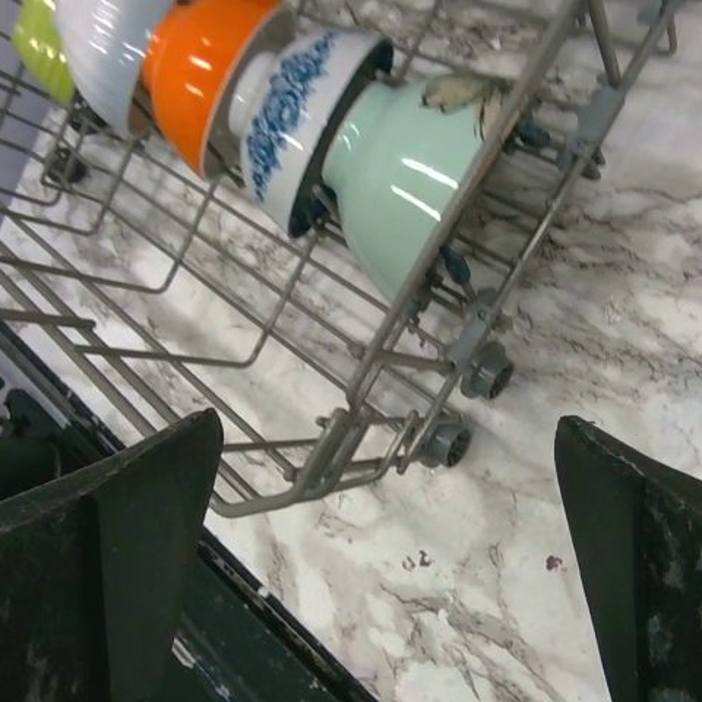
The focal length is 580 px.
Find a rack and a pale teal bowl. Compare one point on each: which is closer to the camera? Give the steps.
Rack: pixel (399, 388), depth ≈ 37.3 cm
Pale teal bowl: pixel (399, 154), depth ≈ 23.4 cm
Depths: 23.4 < 37.3
Closer to the camera: pale teal bowl
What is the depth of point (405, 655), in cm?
35.1
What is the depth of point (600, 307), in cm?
32.1
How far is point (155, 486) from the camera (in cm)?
11.3
